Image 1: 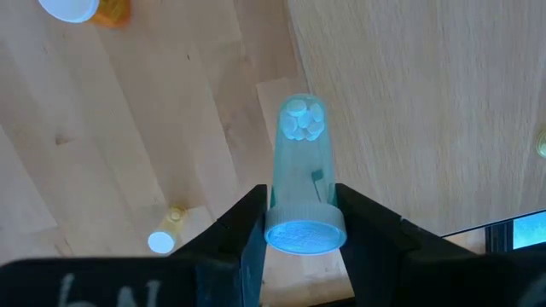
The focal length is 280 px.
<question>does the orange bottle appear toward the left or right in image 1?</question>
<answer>Left.</answer>
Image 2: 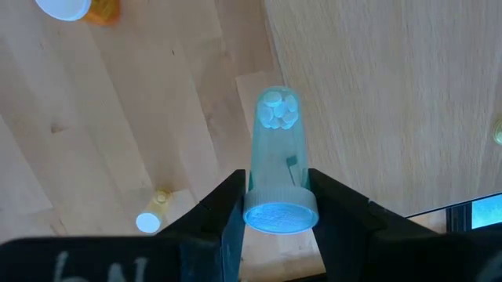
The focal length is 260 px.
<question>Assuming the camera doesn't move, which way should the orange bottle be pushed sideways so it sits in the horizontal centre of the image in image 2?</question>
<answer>Right.</answer>
